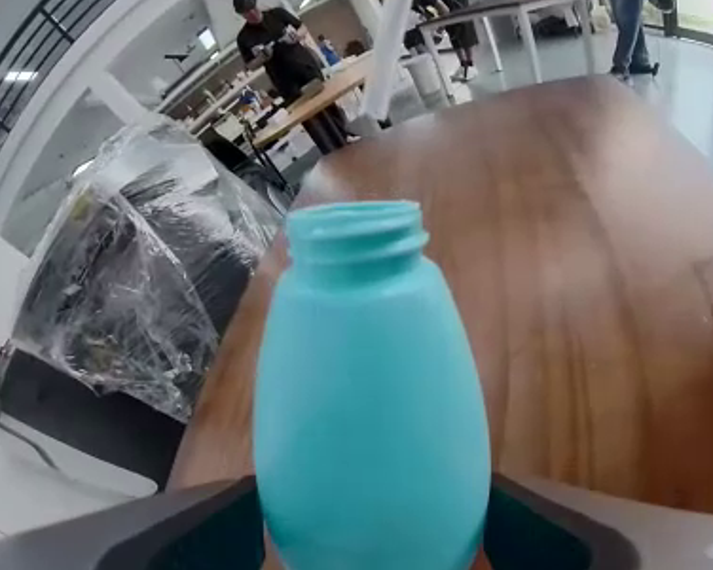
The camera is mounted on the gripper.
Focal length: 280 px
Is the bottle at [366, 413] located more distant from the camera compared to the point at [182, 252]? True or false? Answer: False
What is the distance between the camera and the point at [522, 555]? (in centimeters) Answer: Roughly 4.3 cm
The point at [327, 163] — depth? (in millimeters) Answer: Roughly 592 mm
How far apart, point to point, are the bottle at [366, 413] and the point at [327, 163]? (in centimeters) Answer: Roughly 61.1 cm
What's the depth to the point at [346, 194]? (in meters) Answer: Roughly 0.447 m
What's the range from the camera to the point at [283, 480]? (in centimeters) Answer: Roughly 5.6 cm
